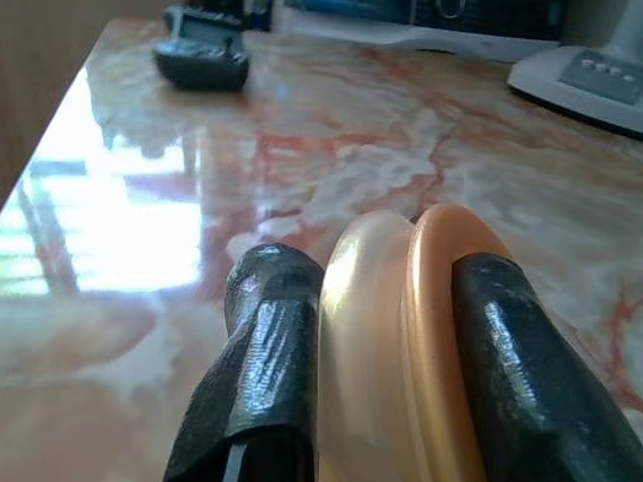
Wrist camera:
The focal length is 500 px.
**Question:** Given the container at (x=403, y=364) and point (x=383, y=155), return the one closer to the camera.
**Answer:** The container at (x=403, y=364).

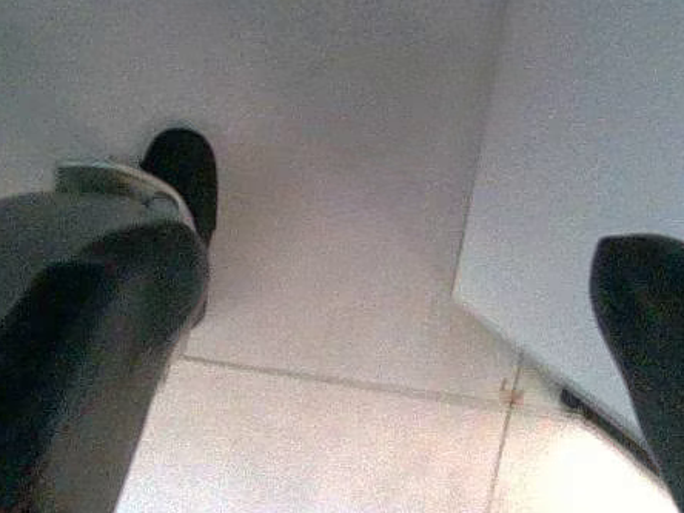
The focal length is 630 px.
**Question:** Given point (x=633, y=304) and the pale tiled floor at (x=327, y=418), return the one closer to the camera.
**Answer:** Point (x=633, y=304).

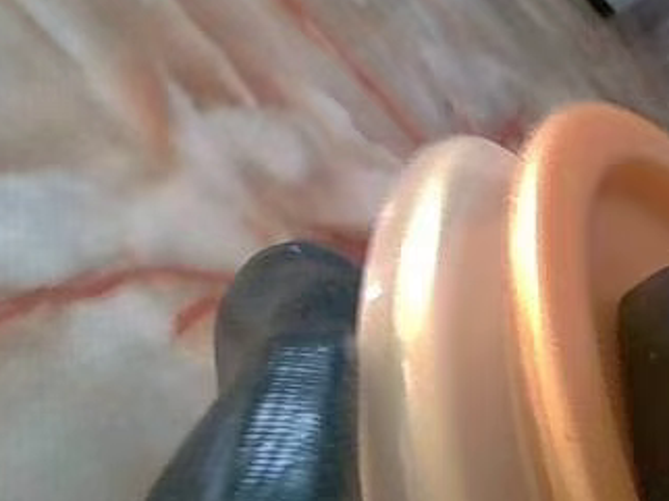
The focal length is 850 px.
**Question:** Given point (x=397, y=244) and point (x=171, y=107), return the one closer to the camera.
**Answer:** Point (x=397, y=244).

